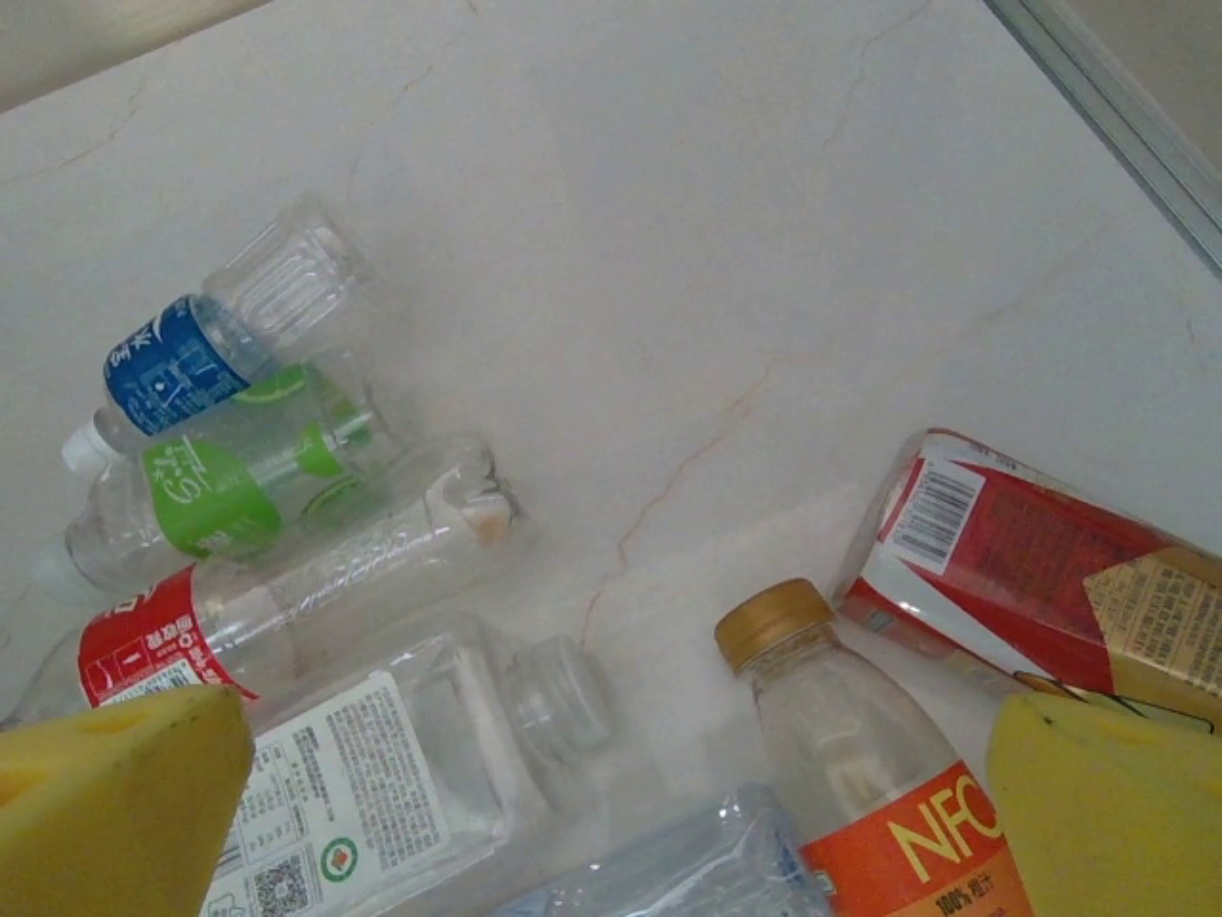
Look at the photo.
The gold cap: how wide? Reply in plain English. I'd estimate 1.7 cm.
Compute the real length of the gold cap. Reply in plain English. 3.9 cm or so.
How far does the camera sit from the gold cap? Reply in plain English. Estimated at 25.0 cm.
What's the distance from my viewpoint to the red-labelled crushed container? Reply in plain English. Roughly 22.2 cm from the viewpoint.
